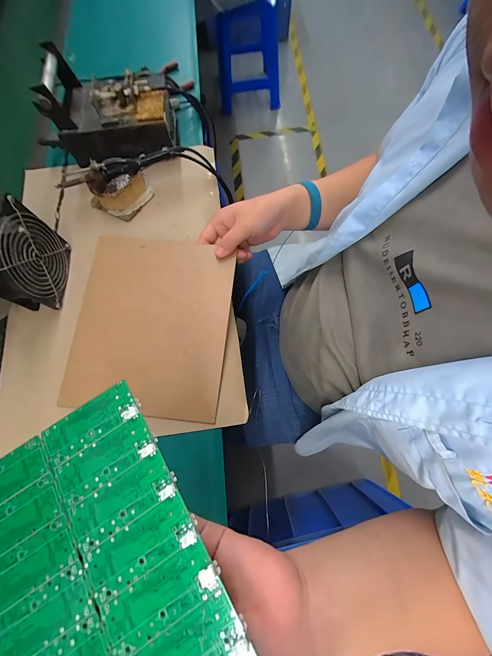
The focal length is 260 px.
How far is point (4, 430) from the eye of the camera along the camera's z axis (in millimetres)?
365

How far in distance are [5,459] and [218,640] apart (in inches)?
6.86

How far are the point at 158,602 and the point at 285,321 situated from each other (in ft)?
1.192

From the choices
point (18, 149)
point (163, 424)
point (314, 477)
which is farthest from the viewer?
point (314, 477)

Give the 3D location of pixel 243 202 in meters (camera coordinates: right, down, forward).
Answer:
(-0.004, -0.184, 0.388)

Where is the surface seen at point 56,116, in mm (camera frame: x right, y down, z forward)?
(-295, -331, 411)

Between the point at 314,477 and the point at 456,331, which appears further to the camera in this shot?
the point at 314,477

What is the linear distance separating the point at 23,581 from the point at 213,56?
186.6 centimetres

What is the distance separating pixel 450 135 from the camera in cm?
20.5

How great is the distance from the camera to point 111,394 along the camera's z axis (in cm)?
19.0

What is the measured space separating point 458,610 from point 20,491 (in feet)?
1.169

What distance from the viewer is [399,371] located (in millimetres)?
234

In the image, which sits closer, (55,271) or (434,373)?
(434,373)

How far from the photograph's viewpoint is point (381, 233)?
27.2 centimetres

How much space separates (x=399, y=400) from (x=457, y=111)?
0.744 ft

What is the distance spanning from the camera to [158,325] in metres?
0.379

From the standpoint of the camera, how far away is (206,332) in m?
0.385

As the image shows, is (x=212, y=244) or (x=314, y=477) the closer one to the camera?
(x=212, y=244)

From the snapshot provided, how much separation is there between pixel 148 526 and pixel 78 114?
60.0cm

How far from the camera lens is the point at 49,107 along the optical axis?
0.399 metres

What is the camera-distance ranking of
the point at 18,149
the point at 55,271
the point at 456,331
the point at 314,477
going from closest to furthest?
the point at 456,331 → the point at 55,271 → the point at 18,149 → the point at 314,477

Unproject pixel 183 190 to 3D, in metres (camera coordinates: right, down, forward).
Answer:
(-0.115, -0.252, 0.484)

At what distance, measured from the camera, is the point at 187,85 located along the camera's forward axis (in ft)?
1.731
